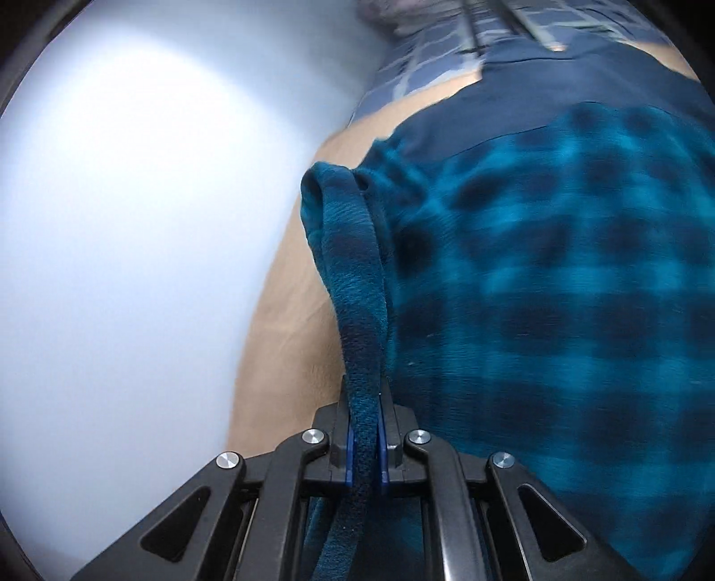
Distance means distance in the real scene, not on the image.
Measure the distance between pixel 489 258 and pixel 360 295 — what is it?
73 millimetres

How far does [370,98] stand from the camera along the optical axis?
0.48 meters

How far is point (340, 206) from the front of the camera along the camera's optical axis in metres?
0.11

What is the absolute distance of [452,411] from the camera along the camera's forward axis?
0.376 ft

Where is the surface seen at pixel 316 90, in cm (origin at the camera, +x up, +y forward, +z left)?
(44.2, 43.3, 8.9)

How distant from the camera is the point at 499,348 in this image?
0.360ft

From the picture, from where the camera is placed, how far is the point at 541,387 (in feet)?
0.30

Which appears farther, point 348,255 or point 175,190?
point 175,190

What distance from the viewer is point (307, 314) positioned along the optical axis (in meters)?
0.30

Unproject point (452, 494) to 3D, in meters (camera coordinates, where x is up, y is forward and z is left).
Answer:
(-0.045, 0.052, -0.022)

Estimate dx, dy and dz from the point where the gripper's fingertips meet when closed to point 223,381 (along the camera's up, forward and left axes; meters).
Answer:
(-0.085, 0.257, 0.217)

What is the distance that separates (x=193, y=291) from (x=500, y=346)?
1.327 ft

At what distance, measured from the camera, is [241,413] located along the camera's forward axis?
1.133 ft

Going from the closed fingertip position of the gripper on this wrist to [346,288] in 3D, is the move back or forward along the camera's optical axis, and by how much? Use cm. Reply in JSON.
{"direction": "back", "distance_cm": 2.9}

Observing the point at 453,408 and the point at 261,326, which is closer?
the point at 453,408

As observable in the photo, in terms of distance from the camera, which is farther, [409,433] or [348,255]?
[348,255]

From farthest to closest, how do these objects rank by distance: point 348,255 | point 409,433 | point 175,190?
point 175,190 > point 348,255 > point 409,433

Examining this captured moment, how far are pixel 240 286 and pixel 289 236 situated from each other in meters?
0.11

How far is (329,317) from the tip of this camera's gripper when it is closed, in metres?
0.15

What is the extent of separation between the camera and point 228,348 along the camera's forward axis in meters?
0.40

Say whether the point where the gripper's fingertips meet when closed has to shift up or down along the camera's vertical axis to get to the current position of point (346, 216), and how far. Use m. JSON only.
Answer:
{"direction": "up", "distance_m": 0.073}

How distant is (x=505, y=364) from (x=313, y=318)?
21.7 cm

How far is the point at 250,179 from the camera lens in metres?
0.40

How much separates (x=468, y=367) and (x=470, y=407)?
0.061 feet

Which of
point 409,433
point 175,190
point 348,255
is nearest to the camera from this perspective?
point 409,433

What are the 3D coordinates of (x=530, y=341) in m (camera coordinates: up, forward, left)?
(-0.016, 0.101, -0.074)

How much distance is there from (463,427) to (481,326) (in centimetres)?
4.7
